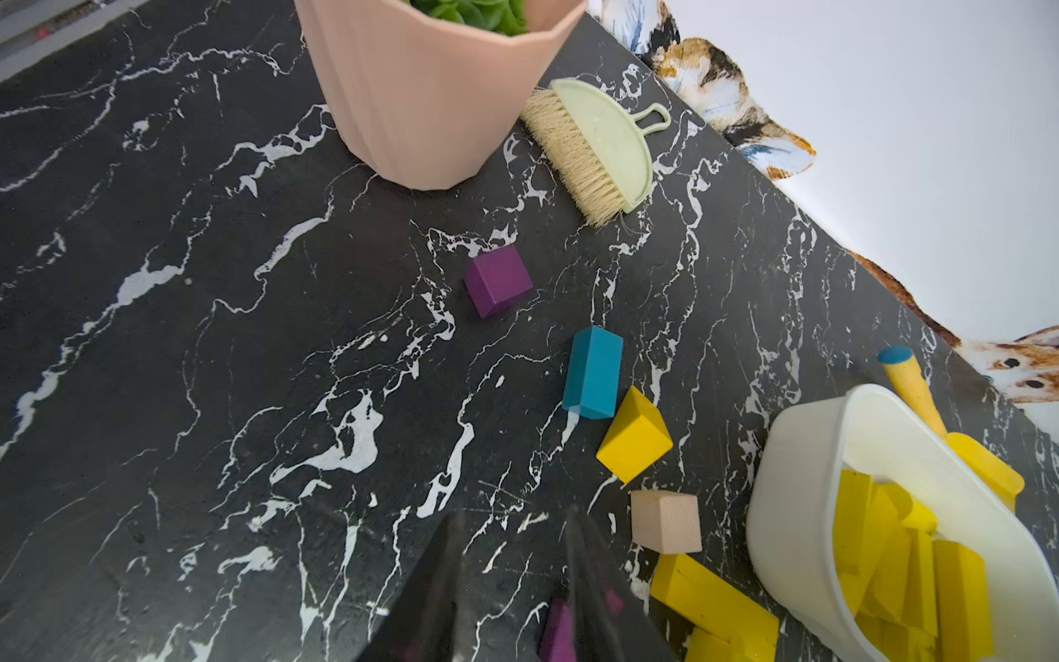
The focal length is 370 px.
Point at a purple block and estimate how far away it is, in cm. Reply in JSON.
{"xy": [498, 281], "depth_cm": 21.9}
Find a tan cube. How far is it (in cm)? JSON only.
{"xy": [667, 532], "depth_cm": 21.6}
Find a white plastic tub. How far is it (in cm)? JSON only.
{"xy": [862, 428], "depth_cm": 29.3}
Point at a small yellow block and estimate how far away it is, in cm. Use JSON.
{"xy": [637, 442], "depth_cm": 23.5}
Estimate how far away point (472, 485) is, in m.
0.21
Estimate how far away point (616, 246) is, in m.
0.30
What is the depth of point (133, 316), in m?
0.18
